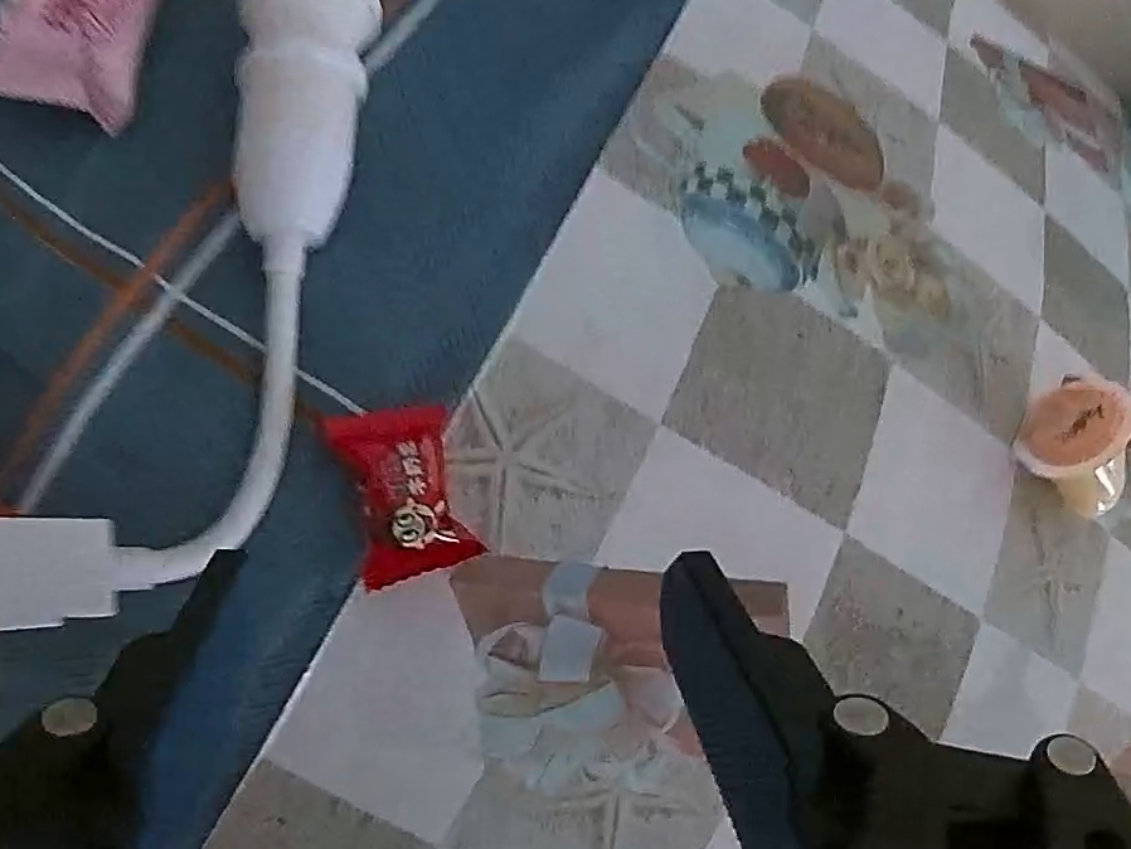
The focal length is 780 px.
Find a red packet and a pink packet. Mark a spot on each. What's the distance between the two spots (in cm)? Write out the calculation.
Red packet: at (393, 454), depth ≈ 17.6 cm
Pink packet: at (78, 4), depth ≈ 18.2 cm
Offset across the image ≈ 15.3 cm
Depth offset = 18.2 - 17.6 = 0.6 cm
Straight-line distance = √(offset across the image² + depth offset²) = √(15.3² + 0.6²) = 15.3 cm
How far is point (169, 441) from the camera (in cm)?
18.2
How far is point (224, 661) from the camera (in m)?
0.089
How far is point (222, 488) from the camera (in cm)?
18.0
